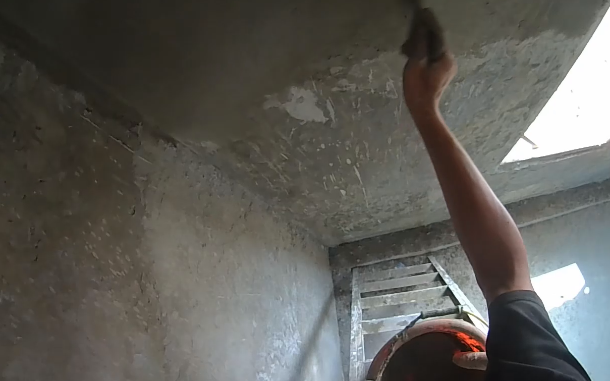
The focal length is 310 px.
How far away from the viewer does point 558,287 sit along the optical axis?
172.9 cm

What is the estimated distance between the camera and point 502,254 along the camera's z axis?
1.024 feet

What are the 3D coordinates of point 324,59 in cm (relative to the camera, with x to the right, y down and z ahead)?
(3.1, -23.4, 51.9)

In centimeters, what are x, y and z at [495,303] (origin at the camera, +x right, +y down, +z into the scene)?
(21.4, 12.3, 28.6)

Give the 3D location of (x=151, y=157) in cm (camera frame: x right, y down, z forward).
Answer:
(-30.3, -7.1, 56.1)

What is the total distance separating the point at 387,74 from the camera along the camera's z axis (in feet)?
1.857

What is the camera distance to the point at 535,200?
1.867 m

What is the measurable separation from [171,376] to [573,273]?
8.741 ft

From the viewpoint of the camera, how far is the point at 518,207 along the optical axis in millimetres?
1886

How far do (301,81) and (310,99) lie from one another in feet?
0.207

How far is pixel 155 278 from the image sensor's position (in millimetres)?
499

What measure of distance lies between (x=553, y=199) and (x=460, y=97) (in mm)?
1946

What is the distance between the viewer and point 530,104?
69.1 cm

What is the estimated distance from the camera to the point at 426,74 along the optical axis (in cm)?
36.0

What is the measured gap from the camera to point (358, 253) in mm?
2161
